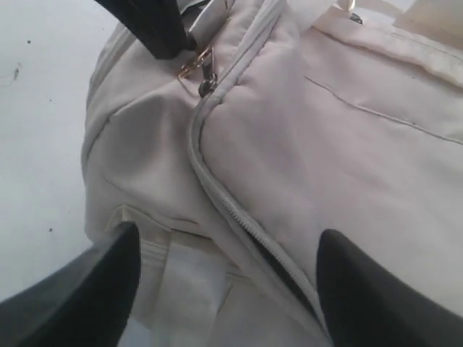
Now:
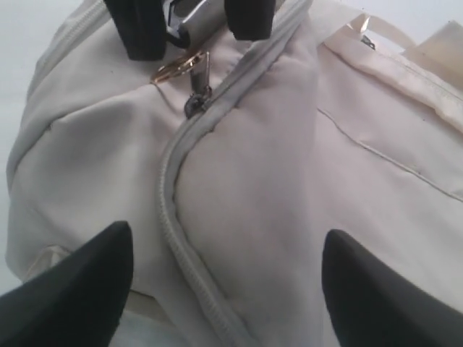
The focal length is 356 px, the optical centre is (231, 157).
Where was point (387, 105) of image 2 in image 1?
[377, 70]
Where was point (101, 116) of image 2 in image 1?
[142, 107]
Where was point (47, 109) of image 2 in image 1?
[104, 109]
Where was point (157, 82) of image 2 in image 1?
[180, 77]
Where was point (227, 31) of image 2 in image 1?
[225, 31]
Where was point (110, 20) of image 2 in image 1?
[137, 38]
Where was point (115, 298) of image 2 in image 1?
on the gripper
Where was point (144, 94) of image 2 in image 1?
[169, 88]
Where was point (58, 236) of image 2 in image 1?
[125, 196]
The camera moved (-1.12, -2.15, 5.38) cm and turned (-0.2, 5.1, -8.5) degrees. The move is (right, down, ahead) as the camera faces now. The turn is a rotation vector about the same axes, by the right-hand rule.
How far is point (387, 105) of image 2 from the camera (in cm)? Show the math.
In image 1: (377, 70)
Lens distortion: small
Corrected for the turn = (377, 70) rotated by (0.2, -5.1, 8.5) degrees = (352, 91)
Parallax in x = 352 - 387 = -35 px
Pixels from centre = 352 - 231 = 121 px
Depth = (focal length * move right - pixels from centre * move ahead) / parallax = (356 * (-1.12) - 121 * 5.38) / (-35) = (-398.72 - 650.98) / (-35) = -1049.7 / (-35) = 30.0 cm
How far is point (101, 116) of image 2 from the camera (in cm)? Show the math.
In image 1: (142, 107)
Lens distortion: small
Corrected for the turn = (142, 107) rotated by (0.2, -5.1, 8.5) degrees = (116, 89)
Parallax in y = 89 - 116 = -27 px
Pixels from centre = 89 - 157 = -68 px
Depth = (focal length * move down - pixels from centre * move ahead) / parallax = (356 * (-2.15) - (-68) * 5.38) / (-27) = (-765.4 - (-365.84)) / (-27) = -399.56 / (-27) = 14.8 cm
